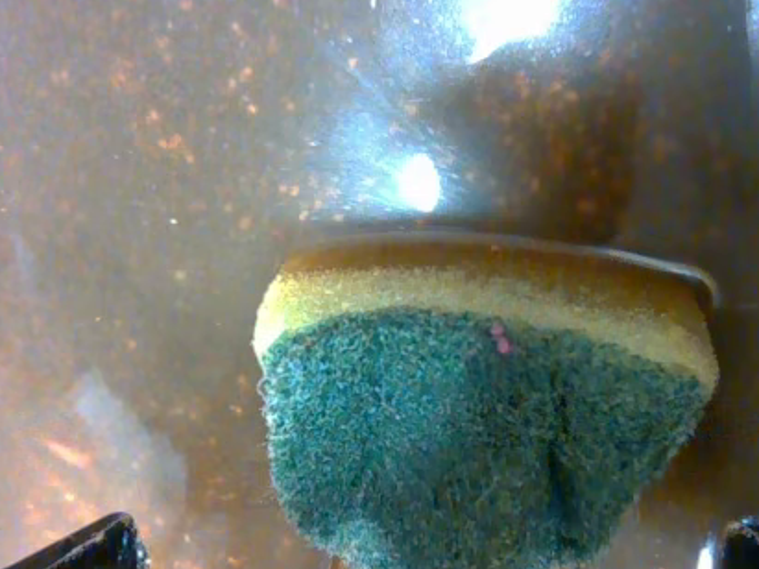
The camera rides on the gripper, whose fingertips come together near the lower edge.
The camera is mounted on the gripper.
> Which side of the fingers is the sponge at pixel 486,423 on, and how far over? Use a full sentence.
The side-to-side move that centers the gripper on the sponge at pixel 486,423 is 8 mm right.
